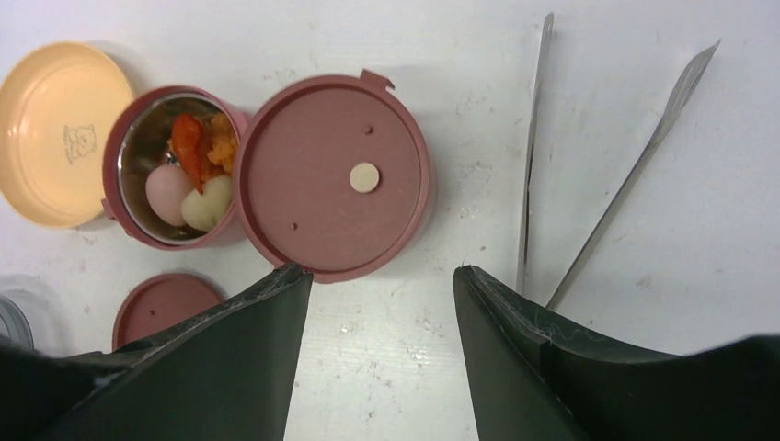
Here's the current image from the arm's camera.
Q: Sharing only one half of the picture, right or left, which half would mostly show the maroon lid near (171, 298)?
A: left
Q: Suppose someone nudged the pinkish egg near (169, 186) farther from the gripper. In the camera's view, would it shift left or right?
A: left
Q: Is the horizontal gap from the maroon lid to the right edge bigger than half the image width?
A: yes
